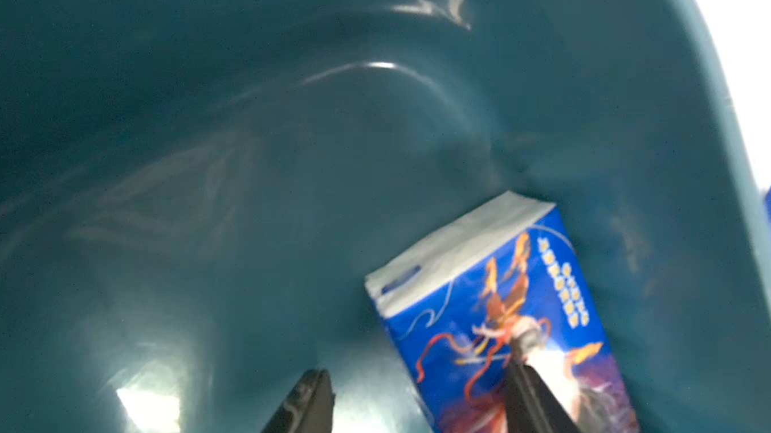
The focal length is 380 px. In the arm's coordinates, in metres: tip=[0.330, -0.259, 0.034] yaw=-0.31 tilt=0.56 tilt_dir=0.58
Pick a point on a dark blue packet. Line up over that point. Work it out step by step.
Dark blue packet: pixel (464, 295)
Spot straight below the gripper: (408, 381)
Offset right in the picture ≈ 0.011 m
Offset up in the picture ≈ 0.022 m
Picture right, in the arm's axes = (cos(yaw), sin(yaw)) = (cos(-0.31), sin(-0.31)) = (0.952, -0.305)
Picture up, in the arm's axes = (-sin(yaw), cos(yaw)) = (0.305, 0.952)
Move = offset right · picture right + offset up · picture up = 0.011 · (0.952, -0.305) + 0.022 · (0.305, 0.952) = (0.017, 0.018) m
Goal = tip + move = (0.330, -0.259) + (0.017, 0.018) = (0.347, -0.241) m
Distance to move = √(0.017² + 0.018²) = 0.025 m
Lined up before the move (within 0.02 m)? 0.025 ≥ 0.02, so no
